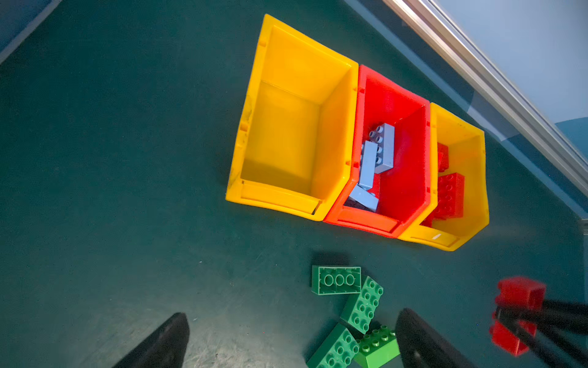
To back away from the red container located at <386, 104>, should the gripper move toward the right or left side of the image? Left
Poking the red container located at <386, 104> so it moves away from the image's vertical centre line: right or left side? Left
